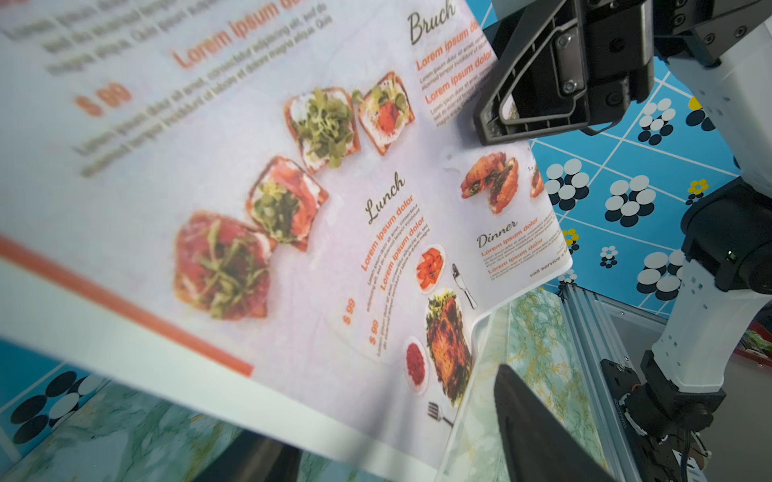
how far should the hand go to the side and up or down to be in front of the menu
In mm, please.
39 millimetres to the left / 65 millimetres up
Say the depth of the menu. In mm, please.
roughly 72 millimetres
